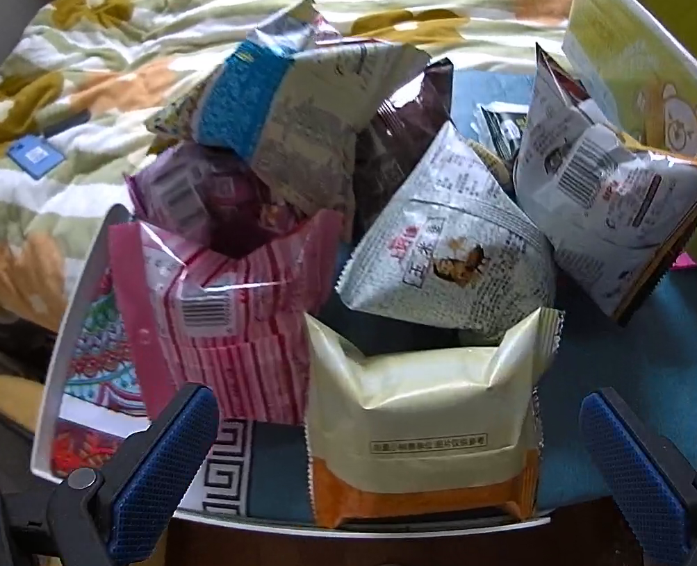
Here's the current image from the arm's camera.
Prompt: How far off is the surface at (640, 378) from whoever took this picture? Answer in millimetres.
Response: 196 millimetres

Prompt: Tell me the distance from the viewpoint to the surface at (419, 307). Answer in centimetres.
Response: 18.2 centimetres

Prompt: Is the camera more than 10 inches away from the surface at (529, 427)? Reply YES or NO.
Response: NO

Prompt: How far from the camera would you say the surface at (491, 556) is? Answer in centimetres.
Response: 71.7 centimetres

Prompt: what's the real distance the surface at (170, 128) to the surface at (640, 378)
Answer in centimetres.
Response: 29.8 centimetres

